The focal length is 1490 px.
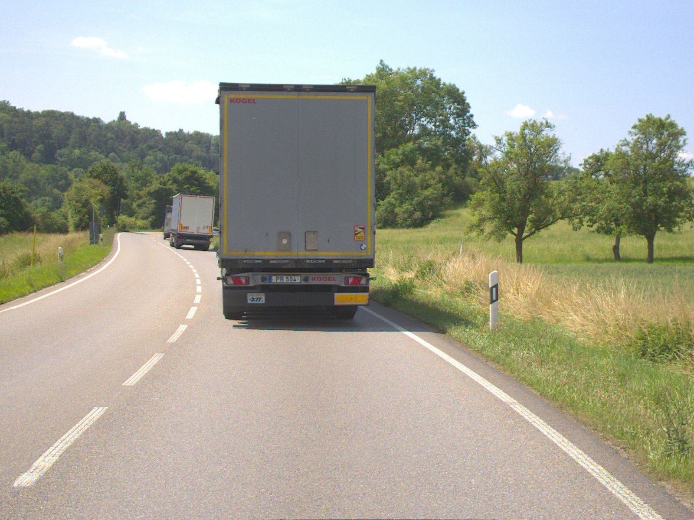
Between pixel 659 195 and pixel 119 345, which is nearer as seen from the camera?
pixel 119 345

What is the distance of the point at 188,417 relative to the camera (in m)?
12.6

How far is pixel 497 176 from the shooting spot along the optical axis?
207 ft

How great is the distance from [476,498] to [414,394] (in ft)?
19.0

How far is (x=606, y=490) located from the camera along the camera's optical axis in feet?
29.2

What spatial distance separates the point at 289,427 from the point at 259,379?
4.06m

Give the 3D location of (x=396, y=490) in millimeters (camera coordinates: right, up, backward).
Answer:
(298, -1377, -8917)

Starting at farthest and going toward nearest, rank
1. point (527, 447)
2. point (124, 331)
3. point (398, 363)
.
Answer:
point (124, 331) > point (398, 363) > point (527, 447)

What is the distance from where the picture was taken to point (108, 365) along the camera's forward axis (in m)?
17.3

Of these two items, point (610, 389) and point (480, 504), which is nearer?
point (480, 504)

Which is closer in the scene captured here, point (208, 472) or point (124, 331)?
point (208, 472)

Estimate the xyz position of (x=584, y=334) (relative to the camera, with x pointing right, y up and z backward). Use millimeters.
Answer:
(3361, -1055, -20992)

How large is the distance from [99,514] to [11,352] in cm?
1110

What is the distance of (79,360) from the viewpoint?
17.9 meters

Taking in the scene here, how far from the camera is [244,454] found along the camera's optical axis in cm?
1038

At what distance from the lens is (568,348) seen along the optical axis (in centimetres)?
1822

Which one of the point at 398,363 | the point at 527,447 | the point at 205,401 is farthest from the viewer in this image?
the point at 398,363

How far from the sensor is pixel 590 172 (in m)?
68.6

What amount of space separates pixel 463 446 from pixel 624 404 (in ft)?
8.96

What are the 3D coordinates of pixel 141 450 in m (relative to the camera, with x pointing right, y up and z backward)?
(-1.46, -1.35, -10.63)

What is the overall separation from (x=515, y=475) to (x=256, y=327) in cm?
1491

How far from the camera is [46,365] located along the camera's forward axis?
17212mm

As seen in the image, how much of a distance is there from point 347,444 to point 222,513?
9.70 ft
